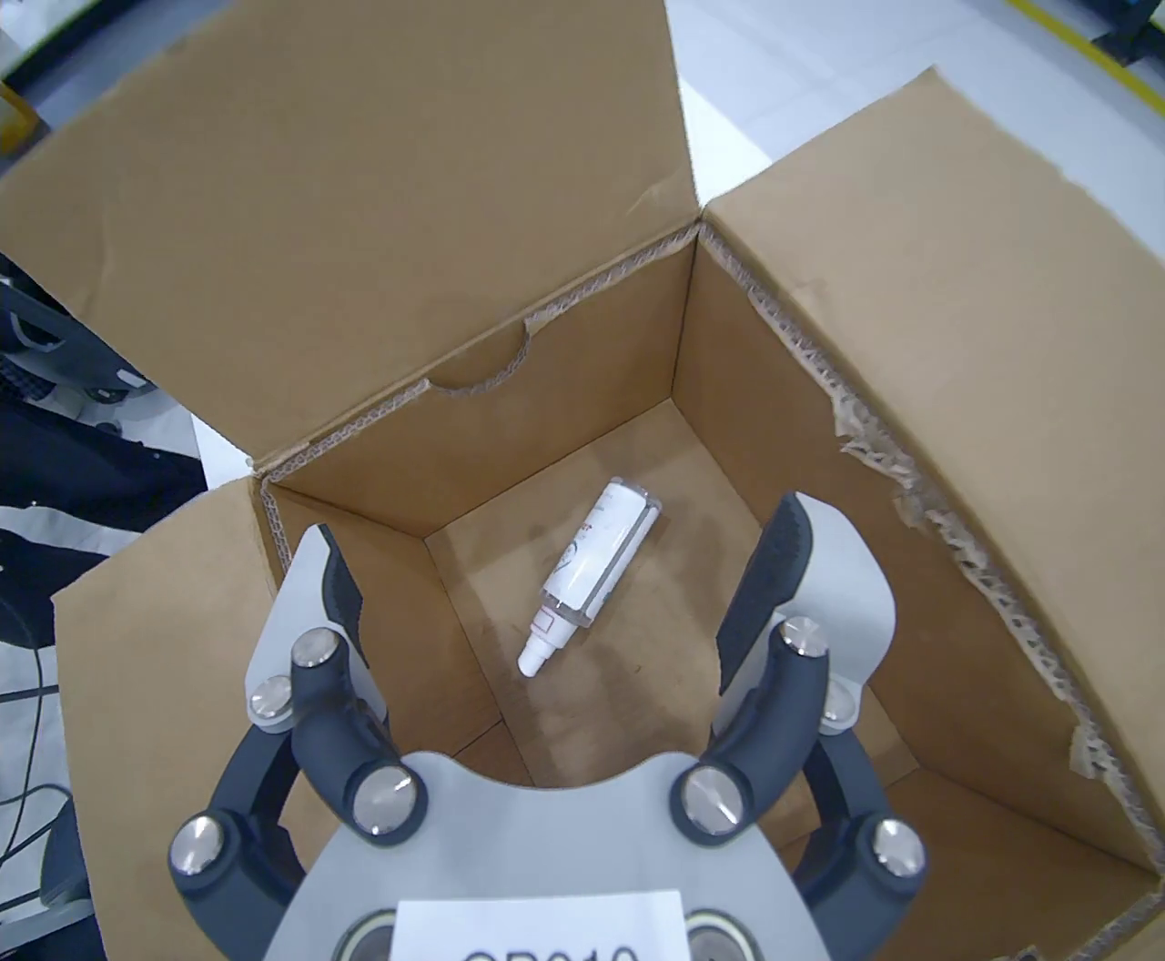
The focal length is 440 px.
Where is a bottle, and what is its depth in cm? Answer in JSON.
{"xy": [594, 564], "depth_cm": 27.0}
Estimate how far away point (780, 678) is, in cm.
6.9
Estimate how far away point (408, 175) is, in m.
0.139
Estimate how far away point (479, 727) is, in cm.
25.3
